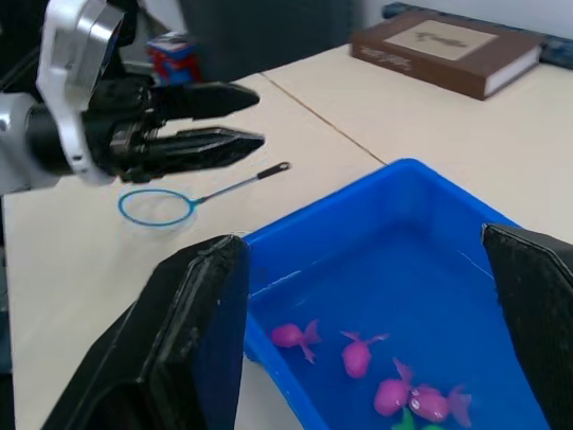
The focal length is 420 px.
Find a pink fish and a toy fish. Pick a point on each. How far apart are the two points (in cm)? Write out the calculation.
Pink fish: at (393, 391), depth ~ 26.7 cm
Toy fish: at (428, 404), depth ~ 25.8 cm
Difference in the image plane ~ 2.1 cm
Depth difference = 26.7 - 25.8 = 0.9 cm
Total distance = sqrt(difference in the image plane**2 + depth difference**2) = sqrt(2.1**2 + 0.9**2) = 2.3 cm
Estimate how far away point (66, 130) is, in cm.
25.0
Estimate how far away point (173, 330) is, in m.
0.061
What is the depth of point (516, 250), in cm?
8.5
